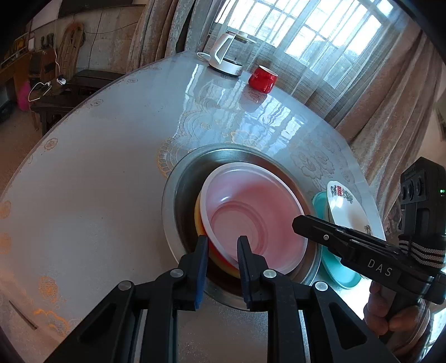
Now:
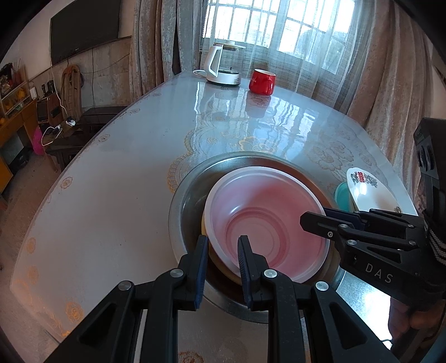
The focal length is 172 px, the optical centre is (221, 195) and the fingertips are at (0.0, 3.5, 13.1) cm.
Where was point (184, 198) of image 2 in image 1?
[178, 182]
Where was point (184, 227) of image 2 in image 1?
[176, 212]
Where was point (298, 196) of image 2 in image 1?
[282, 199]
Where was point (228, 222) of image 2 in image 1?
[213, 211]
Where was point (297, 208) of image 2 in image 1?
[280, 209]
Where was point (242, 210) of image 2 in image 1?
[228, 202]
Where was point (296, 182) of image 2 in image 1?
[283, 185]
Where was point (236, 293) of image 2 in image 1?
[221, 280]
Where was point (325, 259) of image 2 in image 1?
[302, 258]
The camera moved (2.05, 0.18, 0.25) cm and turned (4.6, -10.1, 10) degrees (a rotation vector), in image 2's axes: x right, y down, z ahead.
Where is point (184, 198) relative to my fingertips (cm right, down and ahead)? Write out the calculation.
In image 1: (178, 182)
Lens distortion: small
With the camera's turn undone = (178, 182) rotated by (-4.6, 10.1, -10) degrees = (209, 201)
Shift in x = 209 - 184 = 25 px
Pixels from centre = 209 - 221 = -12 px
Depth = (focal length * move right - pixels from centre * move ahead) / shift = (172 * 2.05 - (-12) * 0.25) / 25 = (352.6 - (-3)) / 25 = 355.6 / 25 = 14.2 cm
Right of the camera = (x - centre x) * depth / focal length = (184 - 221) * 14.2 / 172 = -3.1 cm
Down from the camera = (y - centre y) * depth / focal length = (198 - 195) * 14.2 / 172 = 0.2 cm
From the fingertips = (right, down, depth) - fingertips = (-3.1, 0.2, 14.2) - (0.0, 3.5, 13.1) = (-3.1, -3.3, 1.1) cm
Between the fingers? no
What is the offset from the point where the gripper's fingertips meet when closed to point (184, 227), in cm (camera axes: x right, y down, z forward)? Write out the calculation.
In image 1: (176, 212)
Lens distortion: small
With the camera's turn undone = (176, 212) rotated by (-4.6, 10.1, -10) degrees = (212, 230)
Shift in x = 212 - 184 = 28 px
Pixels from centre = 212 - 221 = -9 px
Depth = (focal length * move right - pixels from centre * move ahead) / shift = (172 * 2.05 - (-9) * 0.25) / 28 = (352.6 - (-2.25)) / 28 = 354.85 / 28 = 12.7 cm
Right of the camera: about -2.9 cm
Down from the camera: about 2.5 cm
From the fingertips = (right, down, depth) - fingertips = (-2.9, 2.5, 12.7) - (0.0, 3.5, 13.1) = (-2.9, -1.0, -0.4) cm
Between the fingers? maybe
